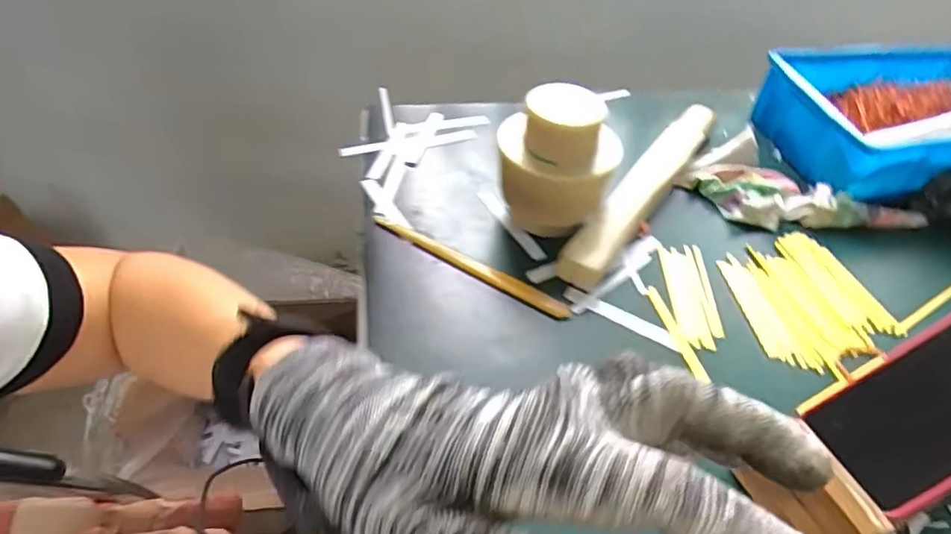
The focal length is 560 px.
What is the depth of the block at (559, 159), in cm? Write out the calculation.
Endpoints: (558, 82), (558, 237)
Real span: about 15.1 cm
Span in the image = 237 - 82 = 155 px
Distance = focal length * real span / span in the image = 560 * 15.1 / 155 = 54.6 cm
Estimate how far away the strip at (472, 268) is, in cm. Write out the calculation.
Endpoints: (374, 216), (570, 316)
Real span: about 20.8 cm
Span in the image = sqrt((570 - 374)^2 + (316 - 216)^2) = 220 px
Distance = focal length * real span / span in the image = 560 * 20.8 / 220 = 52.9 cm
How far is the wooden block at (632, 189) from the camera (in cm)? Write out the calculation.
Endpoints: (712, 110), (567, 281)
Real span: about 24.5 cm
Span in the image = sqrt((712 - 567)^2 + (281 - 110)^2) = 224 px
Distance = focal length * real span / span in the image = 560 * 24.5 / 224 = 61.2 cm
